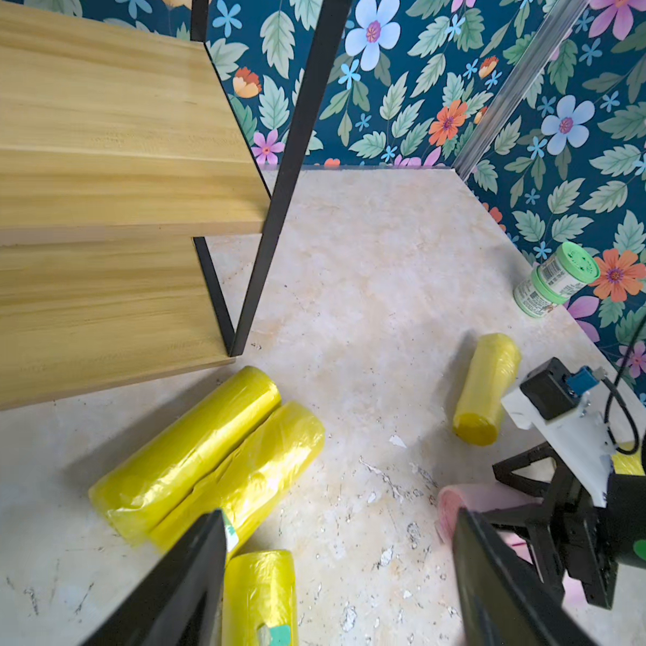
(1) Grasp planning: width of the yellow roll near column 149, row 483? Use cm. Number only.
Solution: 4.4
